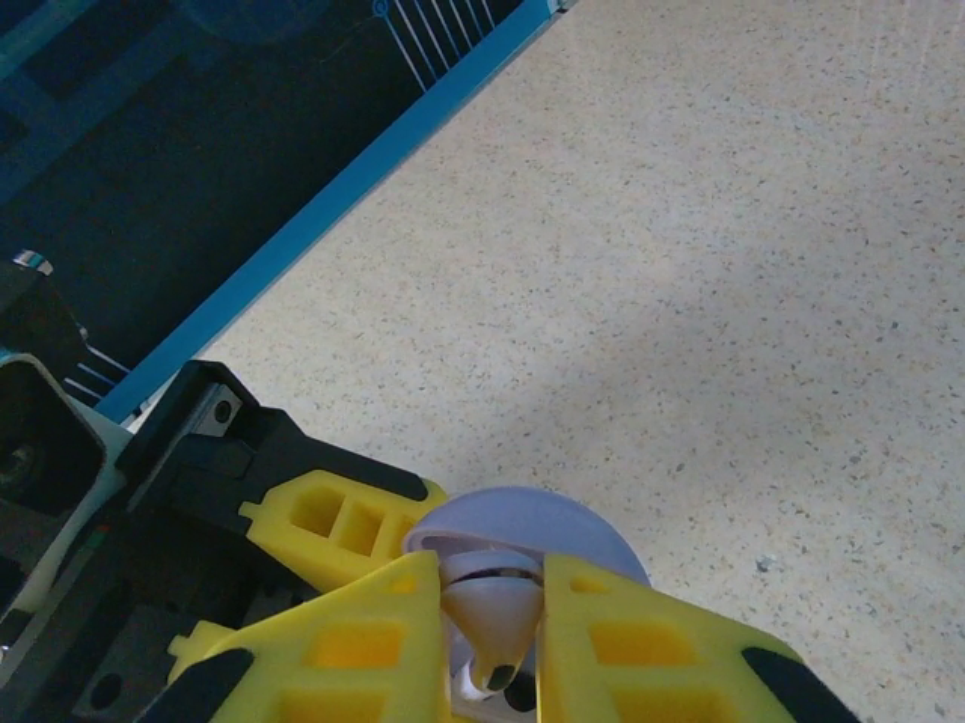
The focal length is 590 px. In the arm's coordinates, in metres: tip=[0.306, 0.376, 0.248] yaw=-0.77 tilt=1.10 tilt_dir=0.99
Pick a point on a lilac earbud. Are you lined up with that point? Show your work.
Lilac earbud: pixel (501, 598)
Going straight down, the gripper lands at: (493, 586)
Gap right in the image ~ 0.006 m
Gap up in the image ~ -0.004 m
Image right, in the arm's axes = (cos(yaw), sin(yaw)) = (cos(-0.77), sin(-0.77)) = (0.718, -0.696)
Image up, in the arm's axes = (-sin(yaw), cos(yaw)) = (0.696, 0.718)
Move = gap right * image right + gap up * image up = 0.006 * (0.718, -0.696) + (-0.004) * (0.696, 0.718) = (0.002, -0.007) m
New position = tip + move = (0.306, 0.376) + (0.002, -0.007) = (0.308, 0.369) m
Distance to move = sqrt(0.002**2 + (-0.007)**2) = 0.007 m
Lined up (within 0.02 m)? 0.007 < 0.02, so yes
